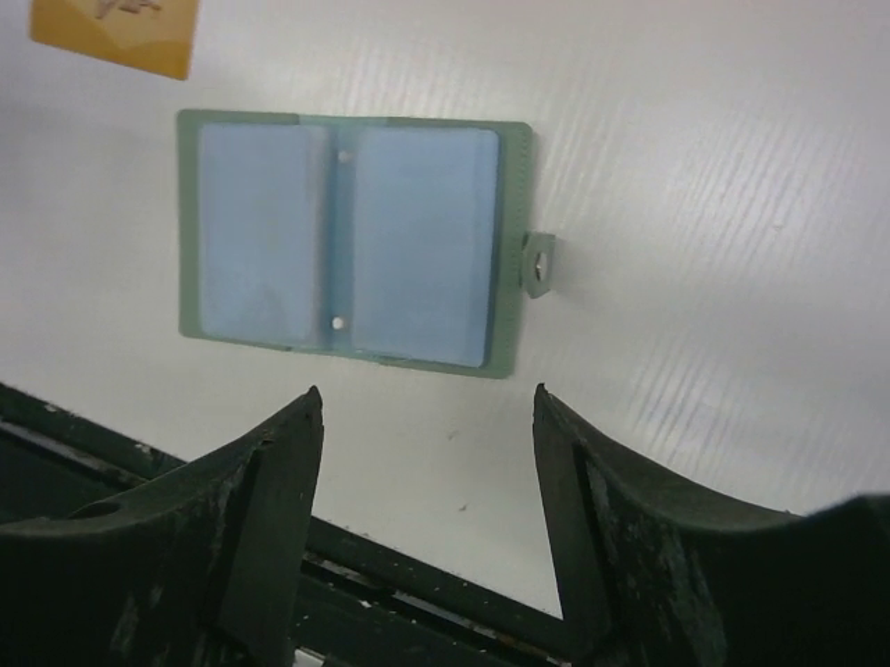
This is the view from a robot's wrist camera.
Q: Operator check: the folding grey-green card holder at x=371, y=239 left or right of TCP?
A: Left
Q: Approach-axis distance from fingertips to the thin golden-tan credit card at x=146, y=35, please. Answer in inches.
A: 7.1 in
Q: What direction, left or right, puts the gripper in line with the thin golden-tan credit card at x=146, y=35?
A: Left
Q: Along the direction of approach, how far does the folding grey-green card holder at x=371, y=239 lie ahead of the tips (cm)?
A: 9.8 cm
